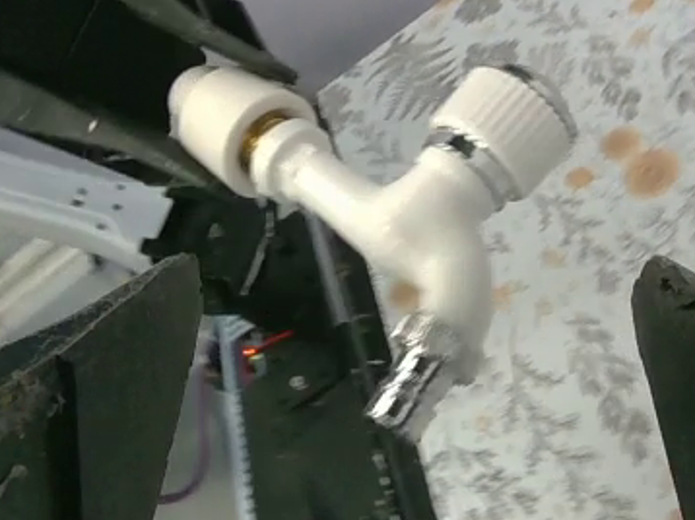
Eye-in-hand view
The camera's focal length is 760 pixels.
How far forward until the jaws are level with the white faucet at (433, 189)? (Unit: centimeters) 5.0 centimeters
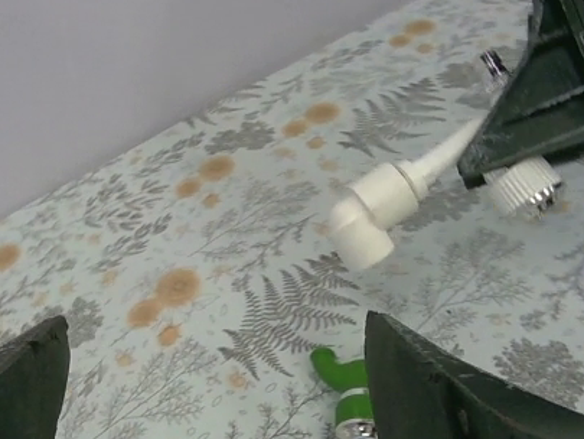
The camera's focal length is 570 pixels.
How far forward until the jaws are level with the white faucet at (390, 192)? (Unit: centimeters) 16.7 centimeters
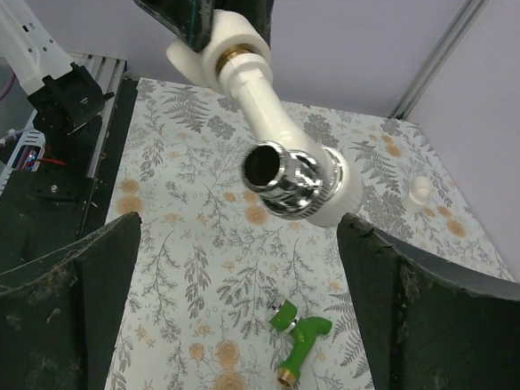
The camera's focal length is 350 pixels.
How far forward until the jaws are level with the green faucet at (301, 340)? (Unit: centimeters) 3.7 centimeters
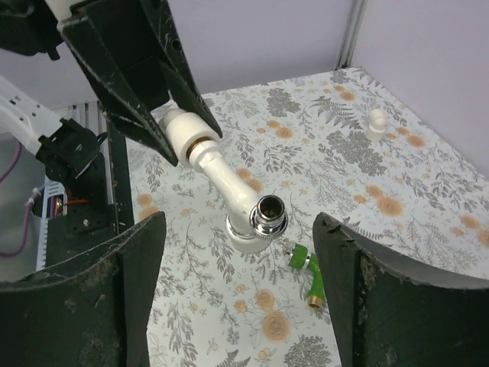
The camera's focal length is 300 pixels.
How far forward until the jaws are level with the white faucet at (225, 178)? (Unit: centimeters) 5.6 centimeters
